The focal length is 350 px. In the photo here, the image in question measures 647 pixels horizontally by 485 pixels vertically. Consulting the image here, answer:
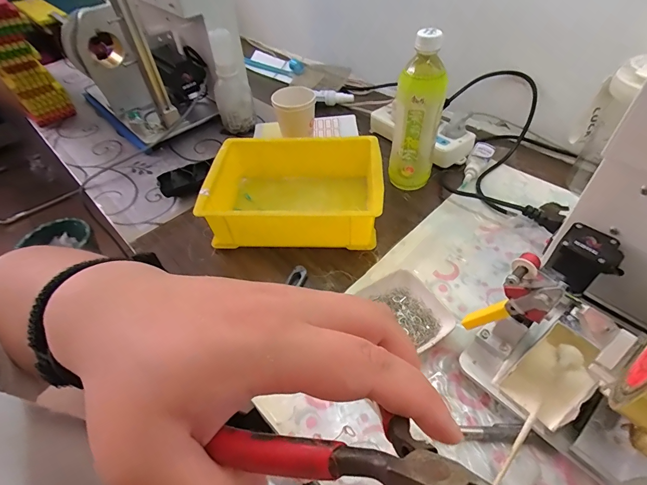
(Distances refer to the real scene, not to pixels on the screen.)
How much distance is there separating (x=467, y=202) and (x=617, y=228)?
21.2 cm

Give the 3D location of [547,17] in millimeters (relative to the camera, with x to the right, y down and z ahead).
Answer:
(365, -365, 576)

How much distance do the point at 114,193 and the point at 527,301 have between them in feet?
2.09

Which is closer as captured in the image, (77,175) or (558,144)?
(558,144)

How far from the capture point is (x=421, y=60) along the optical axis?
0.45m

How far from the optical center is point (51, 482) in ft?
0.55

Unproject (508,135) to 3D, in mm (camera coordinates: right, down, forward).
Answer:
(333, -192, 637)

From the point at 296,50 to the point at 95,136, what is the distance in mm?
728

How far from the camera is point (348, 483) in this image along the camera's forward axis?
31.8 centimetres

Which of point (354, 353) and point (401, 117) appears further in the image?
point (401, 117)

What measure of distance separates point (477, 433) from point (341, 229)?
0.26 m

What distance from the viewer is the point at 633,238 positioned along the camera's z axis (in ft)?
1.10

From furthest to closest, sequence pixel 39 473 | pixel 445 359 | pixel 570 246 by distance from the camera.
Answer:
1. pixel 445 359
2. pixel 570 246
3. pixel 39 473

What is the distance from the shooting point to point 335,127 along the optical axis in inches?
27.42

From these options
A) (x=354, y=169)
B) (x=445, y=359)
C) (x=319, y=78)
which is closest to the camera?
(x=445, y=359)

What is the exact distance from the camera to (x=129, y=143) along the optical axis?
0.72 meters

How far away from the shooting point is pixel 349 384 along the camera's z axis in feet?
0.37

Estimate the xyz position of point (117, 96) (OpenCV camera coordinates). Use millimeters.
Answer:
(-429, -305, 738)

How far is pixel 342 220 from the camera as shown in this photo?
443 millimetres

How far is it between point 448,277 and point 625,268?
17.4cm

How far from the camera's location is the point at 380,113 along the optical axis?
2.242 feet

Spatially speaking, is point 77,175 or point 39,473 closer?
point 39,473

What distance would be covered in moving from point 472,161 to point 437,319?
0.991 ft
